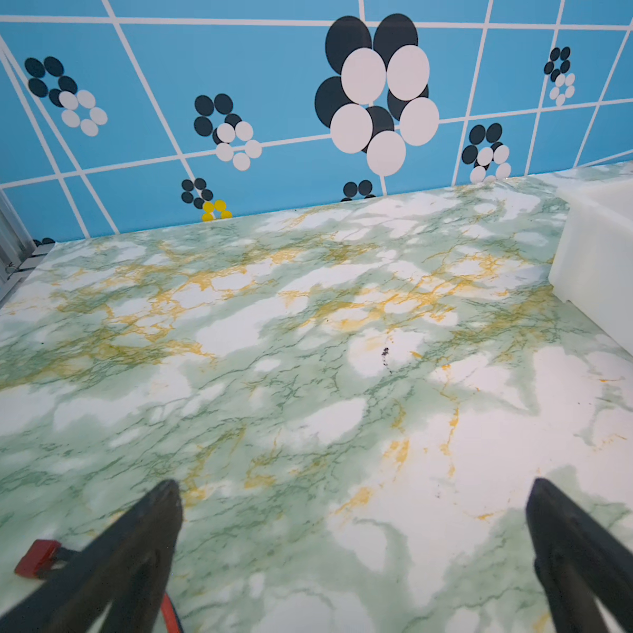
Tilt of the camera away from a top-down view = 49°
